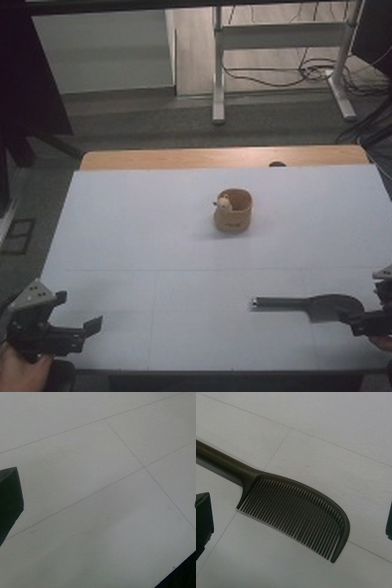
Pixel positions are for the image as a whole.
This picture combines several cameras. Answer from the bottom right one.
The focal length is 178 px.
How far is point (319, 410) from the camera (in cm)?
22.4
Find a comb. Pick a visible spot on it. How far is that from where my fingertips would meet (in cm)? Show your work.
Where the fingertips would meet: at (296, 500), depth ≈ 11.2 cm
Comb: at (289, 502), depth ≈ 17.8 cm
Forward = object depth - fingertip depth = 17.8 - 11.2 = 6.6 cm
Right of the fingertips ≈ -0.2 cm
Down from the fingertips ≈ 0.6 cm
Straight-line distance = √(forward² + right² + down²) = √(6.6² + (-0.2)² + 0.6²) = 6.6 cm
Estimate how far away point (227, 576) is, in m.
0.162
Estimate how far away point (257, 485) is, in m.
0.183
